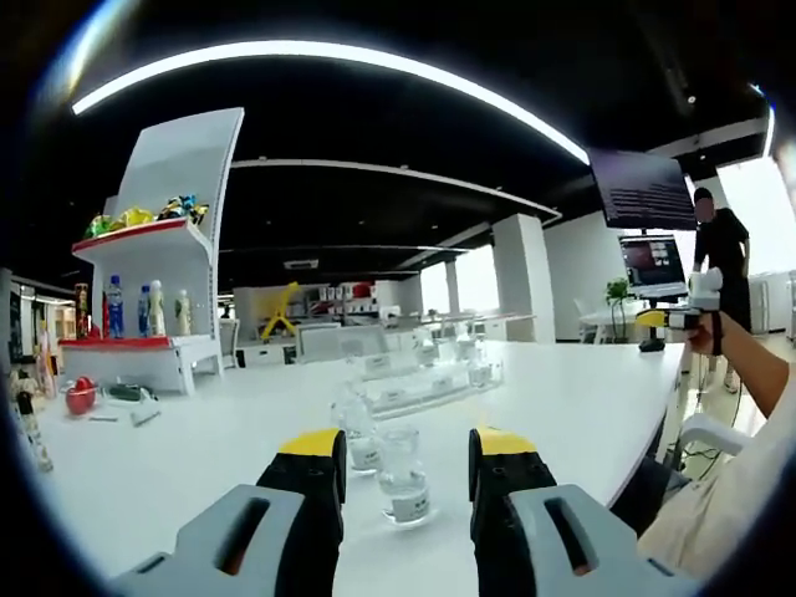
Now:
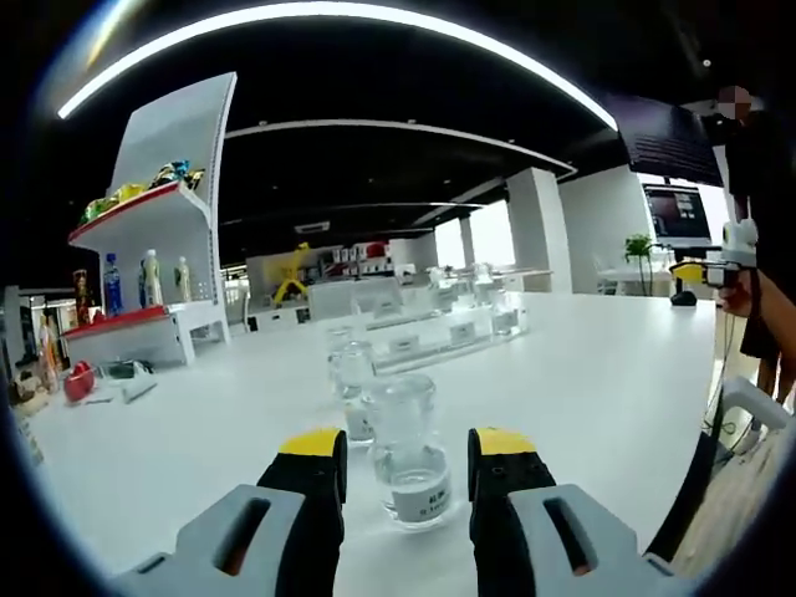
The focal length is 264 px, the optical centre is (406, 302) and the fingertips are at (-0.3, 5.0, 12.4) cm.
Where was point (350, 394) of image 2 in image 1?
[353, 436]
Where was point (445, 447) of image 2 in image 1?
[425, 473]
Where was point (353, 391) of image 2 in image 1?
[356, 434]
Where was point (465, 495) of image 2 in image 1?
[452, 501]
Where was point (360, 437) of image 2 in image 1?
[362, 467]
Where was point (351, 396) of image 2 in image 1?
[354, 437]
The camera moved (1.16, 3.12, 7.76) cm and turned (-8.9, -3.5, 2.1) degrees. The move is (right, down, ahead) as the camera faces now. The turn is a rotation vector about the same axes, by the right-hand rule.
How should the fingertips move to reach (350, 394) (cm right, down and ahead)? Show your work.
Match in image 1: (353, 436)
Lens distortion: too large to triangulate
Estimated depth ≈ 21.8 cm
Right of the camera ≈ -5.0 cm
Down from the camera ≈ 8.1 cm
Offset = (right, down, depth) − fingertips = (-5.0, 8.1, 21.8) − (-0.3, 5.0, 12.4) = (-4.7, 3.1, 9.4) cm
Would closing now pinch that exact spot? no
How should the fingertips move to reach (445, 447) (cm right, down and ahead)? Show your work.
Match in image 1: (425, 473)
Lens distortion: too large to triangulate
Estimated depth ≈ 19.9 cm
Right of the camera ≈ 3.4 cm
Down from the camera ≈ 12.3 cm
Offset = (right, down, depth) − fingertips = (3.4, 12.3, 19.9) − (-0.3, 5.0, 12.4) = (3.7, 7.3, 7.5) cm
Would closing now pinch that exact spot? no
